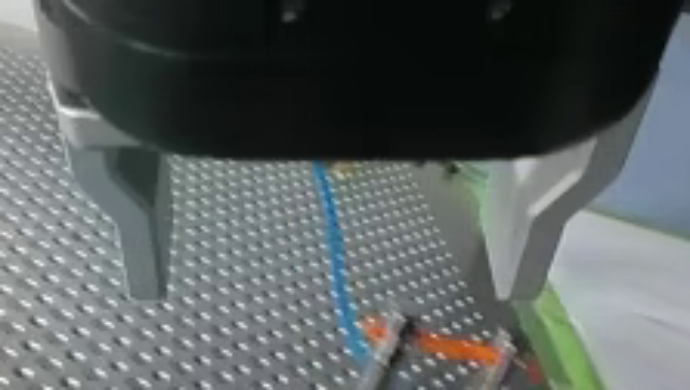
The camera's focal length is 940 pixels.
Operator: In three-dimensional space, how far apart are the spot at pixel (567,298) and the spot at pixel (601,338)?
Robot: 4.7 centimetres
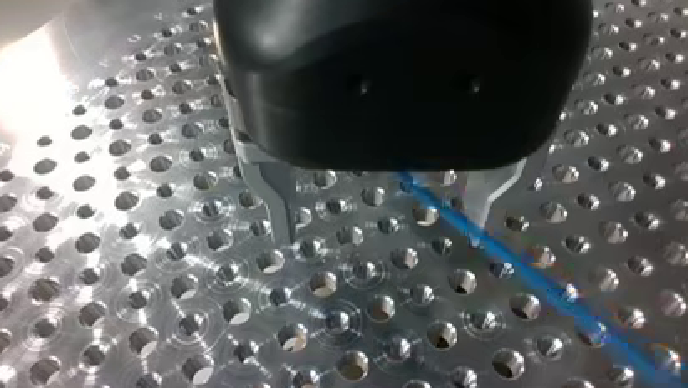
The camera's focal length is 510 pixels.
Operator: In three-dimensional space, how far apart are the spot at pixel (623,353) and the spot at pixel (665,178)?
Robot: 7.6 centimetres
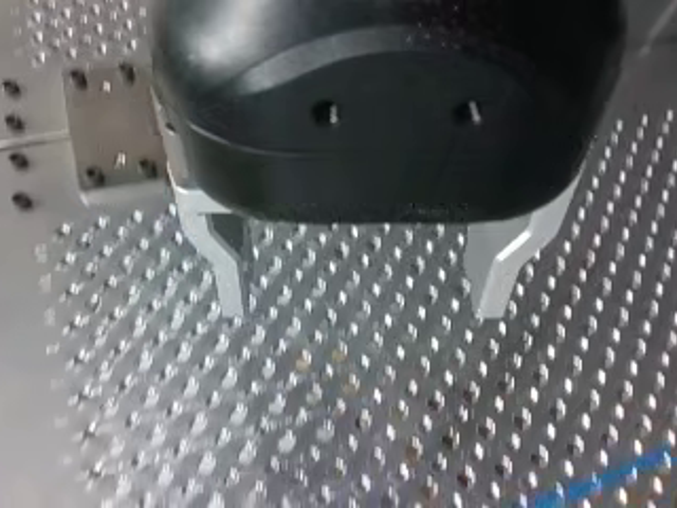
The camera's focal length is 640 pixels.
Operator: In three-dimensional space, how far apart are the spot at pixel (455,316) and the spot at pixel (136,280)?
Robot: 17.8 centimetres
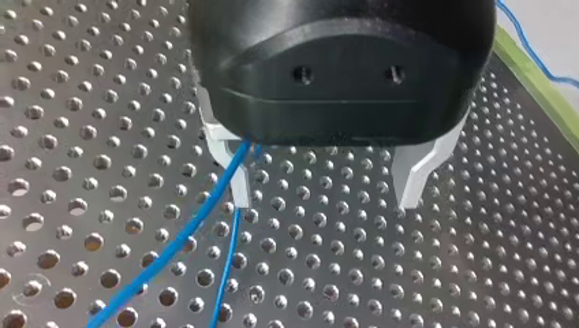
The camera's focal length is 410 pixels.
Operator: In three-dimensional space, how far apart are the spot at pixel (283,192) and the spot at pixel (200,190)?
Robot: 5.2 centimetres
